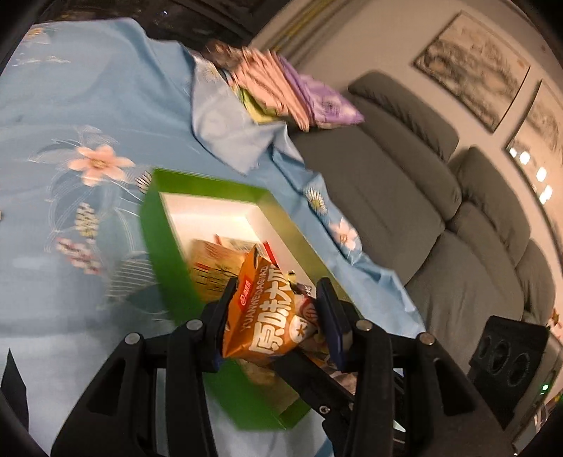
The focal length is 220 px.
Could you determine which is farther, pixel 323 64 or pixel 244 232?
pixel 323 64

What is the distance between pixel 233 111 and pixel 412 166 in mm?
631

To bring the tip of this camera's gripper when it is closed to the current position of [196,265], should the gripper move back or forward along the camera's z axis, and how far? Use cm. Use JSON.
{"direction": "forward", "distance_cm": 6.6}

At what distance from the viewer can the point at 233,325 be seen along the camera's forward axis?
0.09 meters

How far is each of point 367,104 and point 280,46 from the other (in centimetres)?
60.3

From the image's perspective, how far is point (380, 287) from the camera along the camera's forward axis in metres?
0.52

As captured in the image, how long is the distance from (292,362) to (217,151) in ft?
1.54

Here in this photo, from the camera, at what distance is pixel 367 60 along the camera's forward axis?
0.86m

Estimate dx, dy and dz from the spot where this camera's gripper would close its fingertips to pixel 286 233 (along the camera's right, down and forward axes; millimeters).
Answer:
(8, -30, 191)

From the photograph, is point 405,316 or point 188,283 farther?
point 405,316

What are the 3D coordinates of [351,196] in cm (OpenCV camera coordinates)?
(19.9, -9.8, 59.5)

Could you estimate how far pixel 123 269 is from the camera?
0.17 m

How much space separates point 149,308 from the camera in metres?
0.17

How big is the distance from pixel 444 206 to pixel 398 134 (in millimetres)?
323

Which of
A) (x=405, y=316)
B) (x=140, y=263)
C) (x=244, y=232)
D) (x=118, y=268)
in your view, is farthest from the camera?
(x=405, y=316)

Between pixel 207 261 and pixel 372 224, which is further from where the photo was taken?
pixel 372 224

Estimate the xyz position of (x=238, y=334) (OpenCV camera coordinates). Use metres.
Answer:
(-0.018, 0.044, 0.082)

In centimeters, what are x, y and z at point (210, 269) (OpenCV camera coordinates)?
(-7.0, 3.8, 20.2)

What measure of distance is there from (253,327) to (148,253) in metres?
0.18

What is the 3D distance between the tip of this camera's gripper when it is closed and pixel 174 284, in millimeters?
93

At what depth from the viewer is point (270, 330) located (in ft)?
0.27

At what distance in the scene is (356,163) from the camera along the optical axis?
634mm

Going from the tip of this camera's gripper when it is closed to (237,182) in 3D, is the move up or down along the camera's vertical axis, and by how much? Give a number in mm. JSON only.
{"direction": "up", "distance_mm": 101}

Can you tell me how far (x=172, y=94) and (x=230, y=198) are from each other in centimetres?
33.0

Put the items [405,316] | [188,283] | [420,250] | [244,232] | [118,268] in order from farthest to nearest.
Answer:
[420,250], [405,316], [244,232], [118,268], [188,283]

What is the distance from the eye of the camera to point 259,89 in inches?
20.15

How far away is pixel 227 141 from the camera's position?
461 mm
